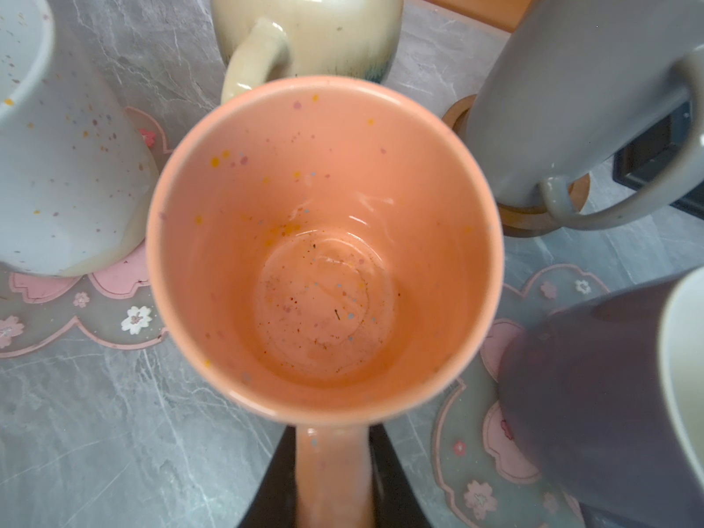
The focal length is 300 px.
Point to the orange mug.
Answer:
(325, 246)

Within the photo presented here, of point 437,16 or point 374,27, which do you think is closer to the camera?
point 374,27

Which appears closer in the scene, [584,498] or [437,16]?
[584,498]

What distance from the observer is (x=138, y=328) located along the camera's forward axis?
0.499 feet

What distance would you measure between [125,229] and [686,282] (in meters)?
0.220

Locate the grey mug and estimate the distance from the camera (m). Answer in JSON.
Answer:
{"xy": [563, 114], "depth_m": 0.137}

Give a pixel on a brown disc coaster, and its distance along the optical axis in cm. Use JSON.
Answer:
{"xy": [526, 217], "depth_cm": 19.7}

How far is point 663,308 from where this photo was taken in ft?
0.310

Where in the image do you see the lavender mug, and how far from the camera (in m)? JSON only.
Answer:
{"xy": [599, 389], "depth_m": 0.104}

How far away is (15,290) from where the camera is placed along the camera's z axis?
0.149 meters

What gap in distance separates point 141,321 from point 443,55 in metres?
0.291

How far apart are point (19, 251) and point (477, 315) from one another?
0.546 ft

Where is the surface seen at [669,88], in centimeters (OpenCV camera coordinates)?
(11.6, -6.0, 11.4)

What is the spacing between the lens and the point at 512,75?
0.148m

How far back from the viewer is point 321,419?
64 mm

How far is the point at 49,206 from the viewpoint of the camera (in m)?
0.102

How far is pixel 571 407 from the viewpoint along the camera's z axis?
0.382 ft

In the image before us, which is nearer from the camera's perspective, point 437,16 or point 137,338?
point 137,338

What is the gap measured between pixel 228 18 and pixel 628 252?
27.5cm

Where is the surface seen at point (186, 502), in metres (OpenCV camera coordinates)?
(-0.076, 0.102, 0.133)

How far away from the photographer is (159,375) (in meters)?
0.148
